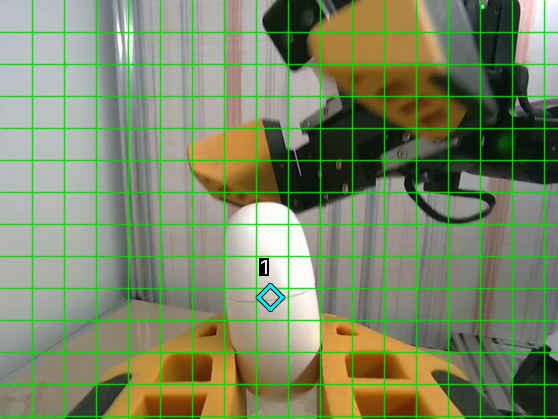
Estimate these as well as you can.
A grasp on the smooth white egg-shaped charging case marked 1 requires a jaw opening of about 0.8 in.
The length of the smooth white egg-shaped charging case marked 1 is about 1.7 in.
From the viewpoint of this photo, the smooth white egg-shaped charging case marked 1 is 2.6 in away.
